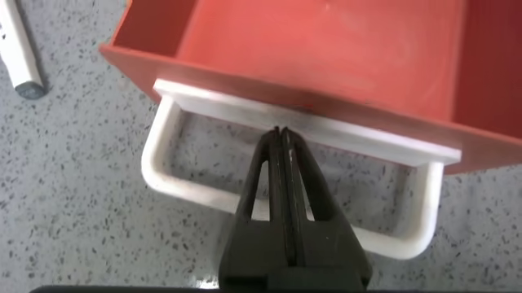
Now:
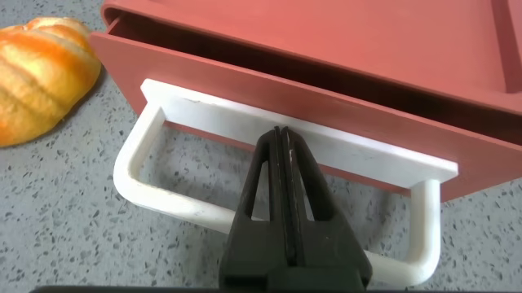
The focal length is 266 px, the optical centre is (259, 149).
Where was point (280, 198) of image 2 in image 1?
on the gripper
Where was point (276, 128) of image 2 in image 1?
on the gripper
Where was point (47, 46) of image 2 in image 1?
out of view
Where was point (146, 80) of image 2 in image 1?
moved
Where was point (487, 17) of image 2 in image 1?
out of view
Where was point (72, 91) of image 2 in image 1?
out of view
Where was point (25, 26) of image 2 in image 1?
out of view
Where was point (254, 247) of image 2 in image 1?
on the gripper
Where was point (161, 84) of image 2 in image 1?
moved
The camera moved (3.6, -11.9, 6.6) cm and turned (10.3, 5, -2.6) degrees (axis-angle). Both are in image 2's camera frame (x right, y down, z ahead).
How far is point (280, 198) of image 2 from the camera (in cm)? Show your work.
In image 1: it moves with the camera, so can't triangulate
Depth by eye ≈ 8.6 cm
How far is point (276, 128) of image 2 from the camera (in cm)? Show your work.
In image 1: it moves with the camera, so can't triangulate
Depth by eye ≈ 11.9 cm
